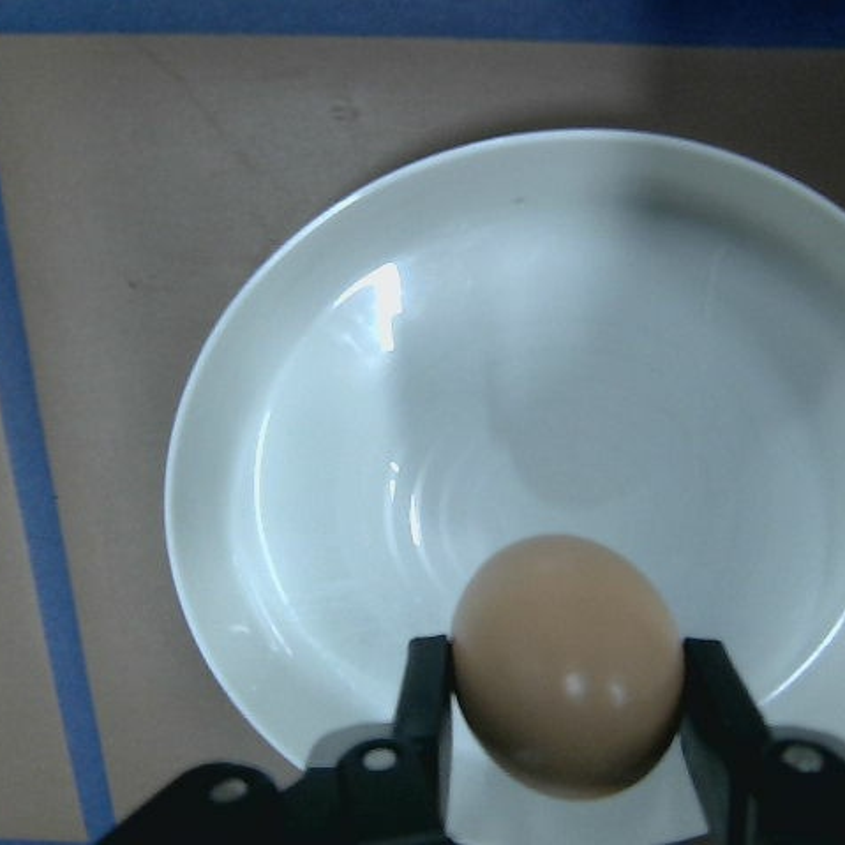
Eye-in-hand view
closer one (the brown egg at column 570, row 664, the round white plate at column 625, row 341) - the brown egg
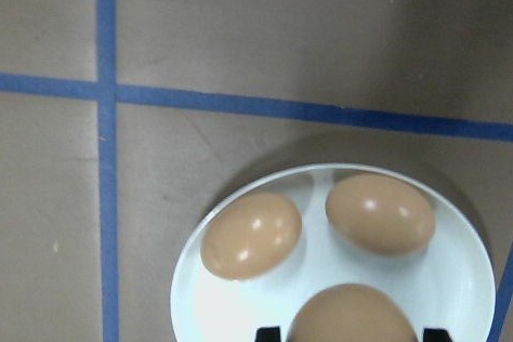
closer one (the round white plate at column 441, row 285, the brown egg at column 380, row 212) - the brown egg
